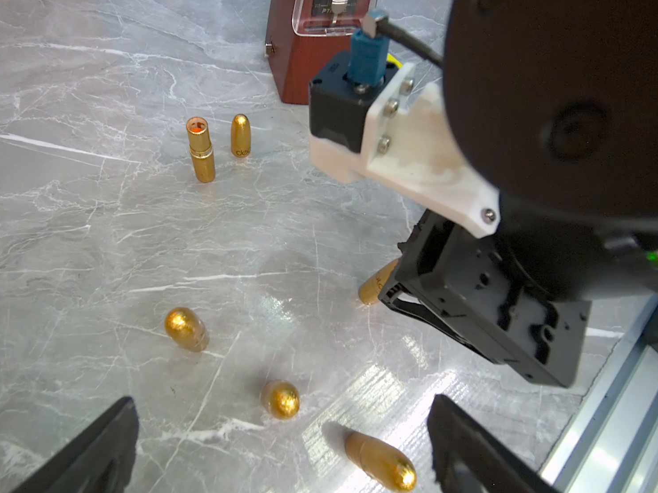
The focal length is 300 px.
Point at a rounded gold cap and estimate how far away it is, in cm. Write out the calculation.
Position in the image: (242, 135)
Endpoints: (241, 114), (241, 157)
Size in the image = 157 - 114 = 43 px
Actual size ≈ 3.9 cm
Depth = focal length * actual size / size in the image = 300 * 3.9 / 43 = 27.2 cm
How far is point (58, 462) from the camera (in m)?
0.067
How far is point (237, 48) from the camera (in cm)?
35.3
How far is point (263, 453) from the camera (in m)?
0.202
